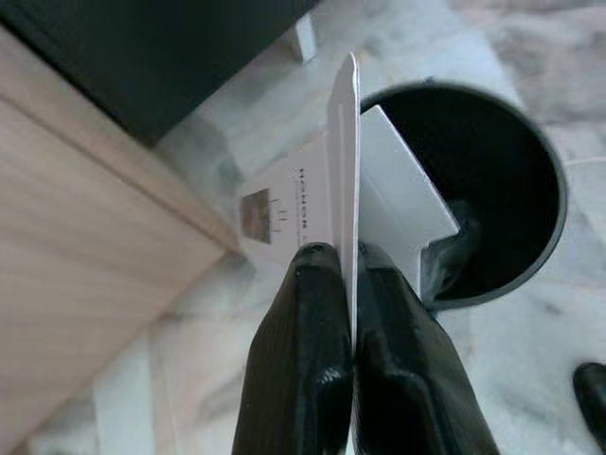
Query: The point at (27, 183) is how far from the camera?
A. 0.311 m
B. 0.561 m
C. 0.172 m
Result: A.
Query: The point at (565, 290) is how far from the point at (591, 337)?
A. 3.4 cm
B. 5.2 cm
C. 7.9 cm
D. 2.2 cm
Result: C.
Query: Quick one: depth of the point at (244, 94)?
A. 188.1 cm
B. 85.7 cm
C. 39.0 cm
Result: B.
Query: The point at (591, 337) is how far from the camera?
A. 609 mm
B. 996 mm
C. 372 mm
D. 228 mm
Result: A.
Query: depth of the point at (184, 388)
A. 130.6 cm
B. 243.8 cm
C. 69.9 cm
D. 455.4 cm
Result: C.
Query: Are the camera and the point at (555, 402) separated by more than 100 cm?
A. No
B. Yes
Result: A.
